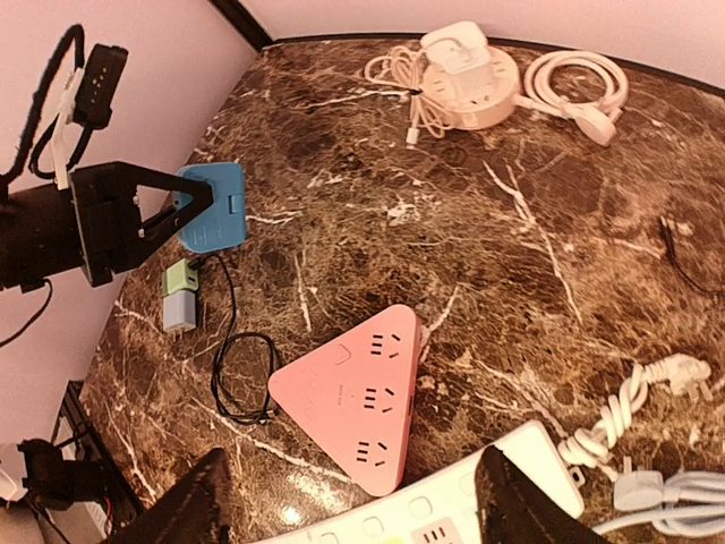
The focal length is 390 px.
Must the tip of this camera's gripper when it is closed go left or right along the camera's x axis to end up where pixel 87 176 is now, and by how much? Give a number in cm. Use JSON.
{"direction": "left", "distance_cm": 14.7}

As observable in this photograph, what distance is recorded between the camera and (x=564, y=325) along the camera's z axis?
0.875ft

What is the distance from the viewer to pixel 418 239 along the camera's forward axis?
0.35m

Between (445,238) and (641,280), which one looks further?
(445,238)

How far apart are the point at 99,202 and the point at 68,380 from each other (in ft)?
1.94

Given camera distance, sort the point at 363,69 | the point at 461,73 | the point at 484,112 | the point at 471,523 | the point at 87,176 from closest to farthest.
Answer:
the point at 87,176 → the point at 471,523 → the point at 461,73 → the point at 484,112 → the point at 363,69

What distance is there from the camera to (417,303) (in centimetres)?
32.9

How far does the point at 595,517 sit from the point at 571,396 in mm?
98

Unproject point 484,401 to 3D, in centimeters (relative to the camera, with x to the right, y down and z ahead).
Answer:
(10.2, 9.9, 27.7)

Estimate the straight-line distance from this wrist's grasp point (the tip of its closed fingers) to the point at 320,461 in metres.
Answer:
0.26

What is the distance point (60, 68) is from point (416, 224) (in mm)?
547

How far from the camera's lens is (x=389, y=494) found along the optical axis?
257 millimetres

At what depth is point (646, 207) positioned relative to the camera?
259 millimetres

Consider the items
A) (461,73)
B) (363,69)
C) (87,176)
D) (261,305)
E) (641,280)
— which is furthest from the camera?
(363,69)

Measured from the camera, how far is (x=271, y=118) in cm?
50.9

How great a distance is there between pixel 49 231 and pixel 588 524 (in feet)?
1.32

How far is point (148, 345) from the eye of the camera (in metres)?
0.47

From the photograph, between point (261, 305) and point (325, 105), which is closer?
point (261, 305)

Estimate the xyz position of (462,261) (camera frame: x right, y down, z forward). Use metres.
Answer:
(0.094, -0.010, 0.322)

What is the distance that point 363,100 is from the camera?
439 millimetres

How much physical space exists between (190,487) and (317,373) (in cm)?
22.8

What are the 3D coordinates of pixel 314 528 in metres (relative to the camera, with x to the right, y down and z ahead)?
(-0.031, 0.208, 0.269)

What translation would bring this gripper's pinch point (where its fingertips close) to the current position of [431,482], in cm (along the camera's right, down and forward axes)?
(5.6, 9.7, 15.2)

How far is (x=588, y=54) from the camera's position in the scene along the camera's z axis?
12.15 inches

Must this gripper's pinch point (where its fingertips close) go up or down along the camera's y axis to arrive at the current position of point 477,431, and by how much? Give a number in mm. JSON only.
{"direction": "down", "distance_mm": 69}

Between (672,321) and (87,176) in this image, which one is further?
(672,321)

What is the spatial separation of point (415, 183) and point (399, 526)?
302 millimetres
